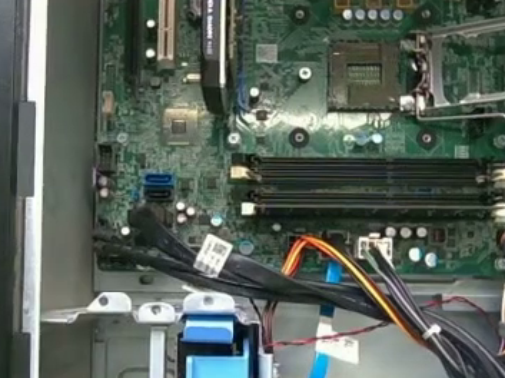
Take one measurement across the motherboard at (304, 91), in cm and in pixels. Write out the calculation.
Real size ≈ 22.2 cm
Endpoints: (101, 87), (484, 96)
Apparent size = √((484 - 101)² + (96 - 87)²) = 383 px
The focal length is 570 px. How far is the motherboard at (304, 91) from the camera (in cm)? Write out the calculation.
Distance from the camera = focal length · real size / apparent size = 570 · 22.2 / 383 = 33.0 cm
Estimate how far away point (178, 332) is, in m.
0.200
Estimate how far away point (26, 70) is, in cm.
18.7
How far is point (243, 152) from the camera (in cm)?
33.7
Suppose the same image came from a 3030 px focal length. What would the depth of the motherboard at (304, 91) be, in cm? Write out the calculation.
Distance from the camera = focal length · real size / apparent size = 3030 · 22.2 / 383 = 175.6 cm
